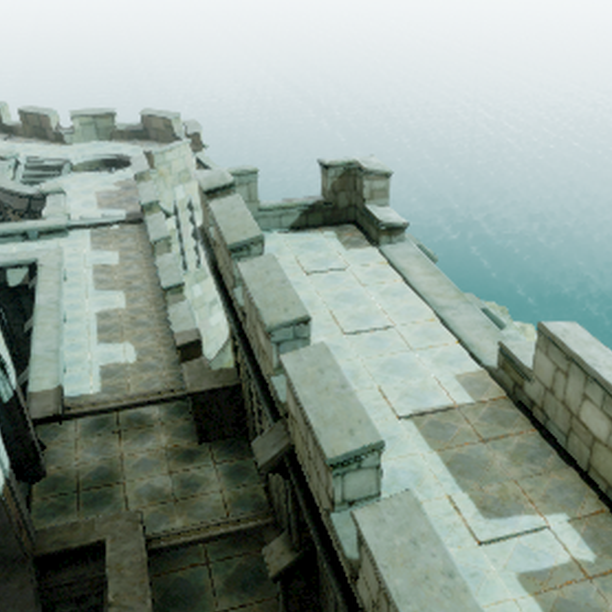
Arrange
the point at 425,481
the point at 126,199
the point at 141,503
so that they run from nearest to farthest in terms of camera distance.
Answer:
the point at 425,481, the point at 141,503, the point at 126,199

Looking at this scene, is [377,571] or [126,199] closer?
[377,571]

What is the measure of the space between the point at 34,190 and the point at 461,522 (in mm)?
30356

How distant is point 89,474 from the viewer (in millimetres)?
16254

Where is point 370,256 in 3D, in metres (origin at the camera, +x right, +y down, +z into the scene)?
(1.40, -0.95, 14.96)

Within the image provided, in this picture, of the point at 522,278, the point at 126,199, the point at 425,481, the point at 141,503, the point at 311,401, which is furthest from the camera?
the point at 522,278

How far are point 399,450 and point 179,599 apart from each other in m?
6.34

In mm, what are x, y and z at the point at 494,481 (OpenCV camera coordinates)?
(2380, 2209, 8473)

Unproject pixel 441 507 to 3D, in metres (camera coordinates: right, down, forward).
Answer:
(1.63, 2.43, 8.10)

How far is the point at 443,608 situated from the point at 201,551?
31.8 ft

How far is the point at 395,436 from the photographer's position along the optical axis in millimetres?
9377

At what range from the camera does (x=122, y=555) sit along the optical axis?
1308 centimetres

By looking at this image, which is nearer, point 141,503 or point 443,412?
point 443,412

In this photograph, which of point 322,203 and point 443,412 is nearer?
point 443,412

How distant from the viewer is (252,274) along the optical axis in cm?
1113

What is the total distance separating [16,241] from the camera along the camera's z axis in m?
29.8

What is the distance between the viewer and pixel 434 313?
12.6 metres

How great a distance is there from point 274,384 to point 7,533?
6.37m

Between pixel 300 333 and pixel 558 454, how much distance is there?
3.85 metres

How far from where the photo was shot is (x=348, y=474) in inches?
284

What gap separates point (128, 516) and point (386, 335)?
6.49 meters

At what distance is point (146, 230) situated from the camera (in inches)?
1097

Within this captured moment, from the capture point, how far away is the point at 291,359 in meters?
8.80
